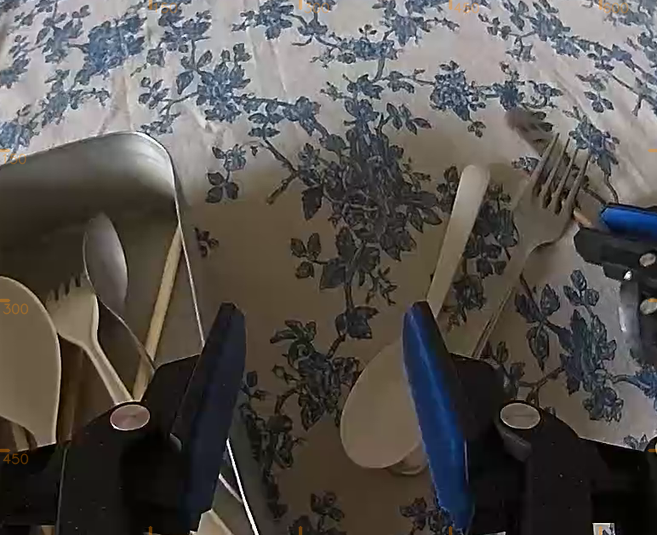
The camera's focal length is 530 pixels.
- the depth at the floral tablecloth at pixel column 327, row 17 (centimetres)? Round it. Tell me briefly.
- The floral tablecloth at pixel column 327, row 17 sits about 32 cm away.
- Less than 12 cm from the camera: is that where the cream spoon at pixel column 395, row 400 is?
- no
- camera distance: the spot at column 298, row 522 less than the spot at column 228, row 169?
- yes
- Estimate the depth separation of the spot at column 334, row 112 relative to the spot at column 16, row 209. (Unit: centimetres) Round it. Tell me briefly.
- Something like 7 cm.
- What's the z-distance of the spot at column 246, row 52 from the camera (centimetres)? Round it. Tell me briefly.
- 30 cm or so.
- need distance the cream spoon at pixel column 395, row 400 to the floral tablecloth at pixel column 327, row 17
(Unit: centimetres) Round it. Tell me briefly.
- ~25 cm
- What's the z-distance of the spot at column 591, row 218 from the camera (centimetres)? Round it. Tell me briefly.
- Roughly 24 cm from the viewpoint.
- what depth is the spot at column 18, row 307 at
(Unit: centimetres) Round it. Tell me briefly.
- That's 19 cm.
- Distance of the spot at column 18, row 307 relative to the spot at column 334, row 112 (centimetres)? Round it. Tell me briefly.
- Roughly 19 cm in a straight line.
